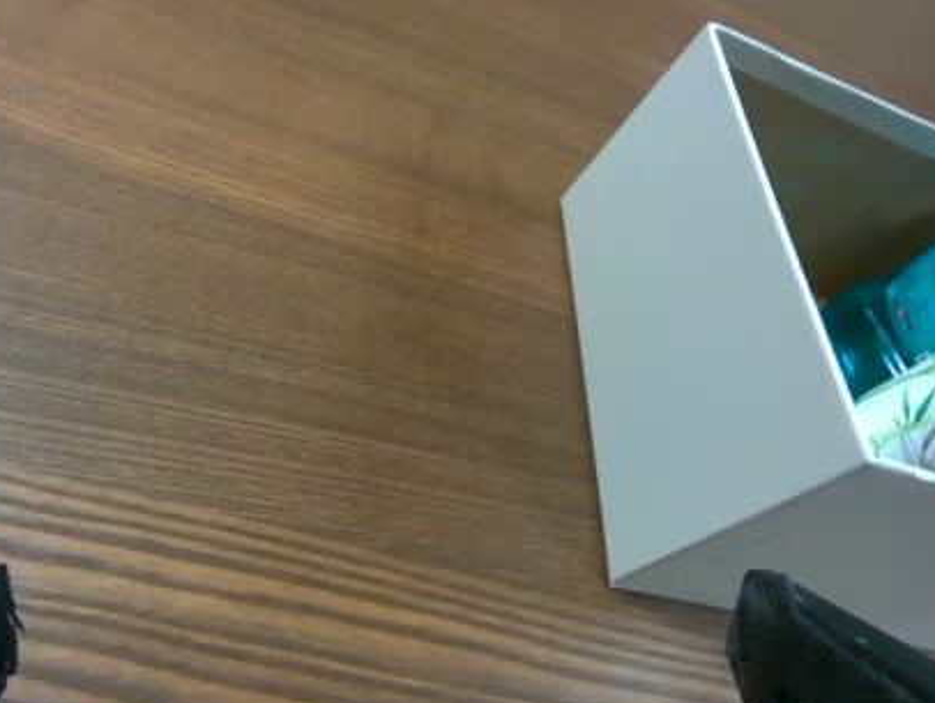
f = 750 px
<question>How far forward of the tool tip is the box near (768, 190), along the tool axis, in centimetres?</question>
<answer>15.1 centimetres more.</answer>
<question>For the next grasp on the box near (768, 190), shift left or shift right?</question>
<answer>Going by the photo, right.</answer>
